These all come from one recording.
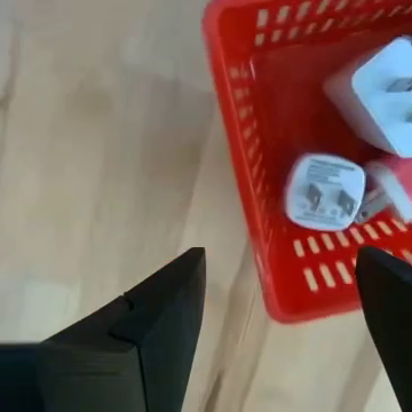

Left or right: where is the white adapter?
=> right
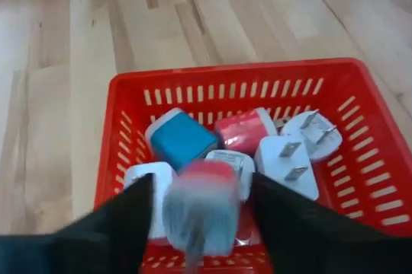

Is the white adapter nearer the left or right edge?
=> right
